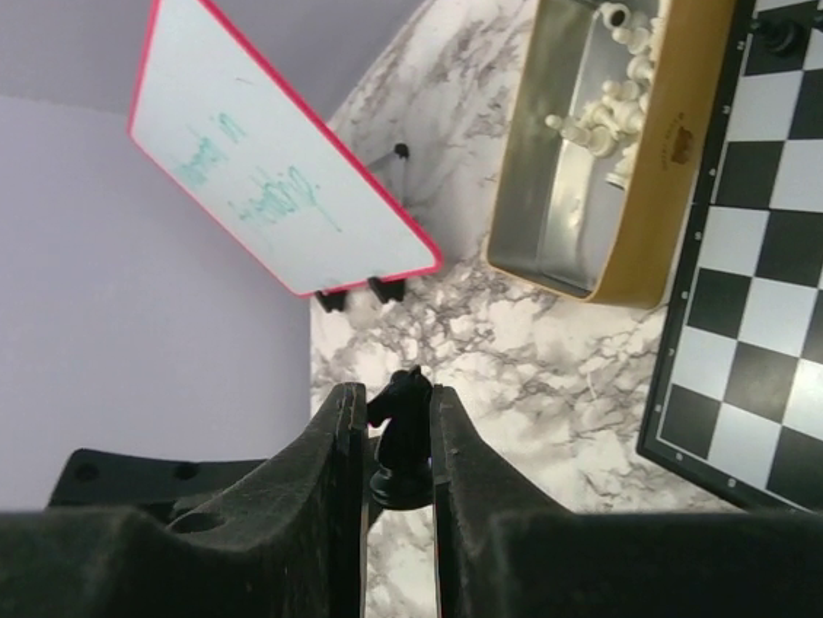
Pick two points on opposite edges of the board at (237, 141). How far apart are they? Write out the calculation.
Actual size ~ 28.9 cm
Endpoints: (146, 43), (365, 279)
Apparent size = sqrt((365 - 146)**2 + (279 - 43)**2) = 322 px
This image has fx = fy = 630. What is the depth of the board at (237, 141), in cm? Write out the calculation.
Distance = focal length * actual size / apparent size = 630 * 28.9 / 322 = 56.5 cm
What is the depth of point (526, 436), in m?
0.468
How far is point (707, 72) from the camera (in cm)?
33.5
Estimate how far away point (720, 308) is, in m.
0.317
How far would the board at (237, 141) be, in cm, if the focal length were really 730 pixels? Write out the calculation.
Distance = focal length * actual size / apparent size = 730 * 28.9 / 322 = 65.5 cm
